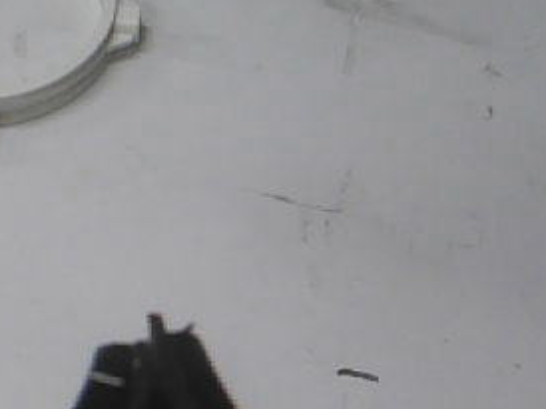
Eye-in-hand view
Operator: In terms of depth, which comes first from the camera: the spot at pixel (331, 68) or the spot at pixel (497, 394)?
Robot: the spot at pixel (497, 394)
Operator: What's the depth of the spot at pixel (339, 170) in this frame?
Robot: 44.7cm
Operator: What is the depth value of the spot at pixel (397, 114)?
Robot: 46.7cm
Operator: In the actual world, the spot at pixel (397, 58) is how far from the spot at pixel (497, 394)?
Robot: 16.8cm
